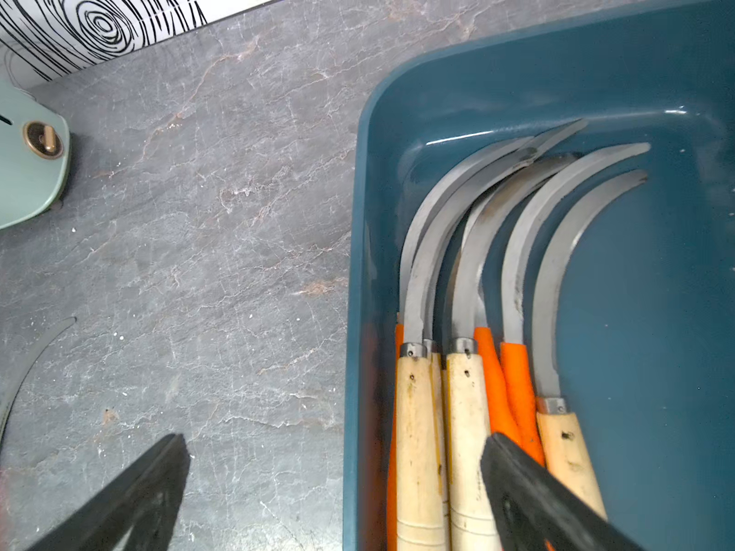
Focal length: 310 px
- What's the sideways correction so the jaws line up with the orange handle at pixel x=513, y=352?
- right 0.112 metres
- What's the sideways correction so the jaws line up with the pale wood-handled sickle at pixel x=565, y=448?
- right 0.128 metres
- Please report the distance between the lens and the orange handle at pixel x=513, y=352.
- 0.198 metres
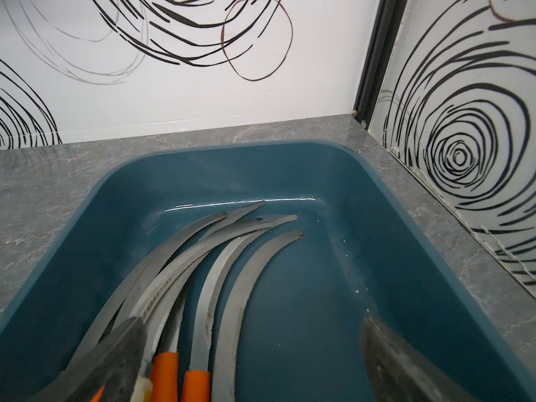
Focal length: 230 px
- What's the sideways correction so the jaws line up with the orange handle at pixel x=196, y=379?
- left 0.036 metres
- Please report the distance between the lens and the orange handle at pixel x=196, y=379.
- 0.141 metres
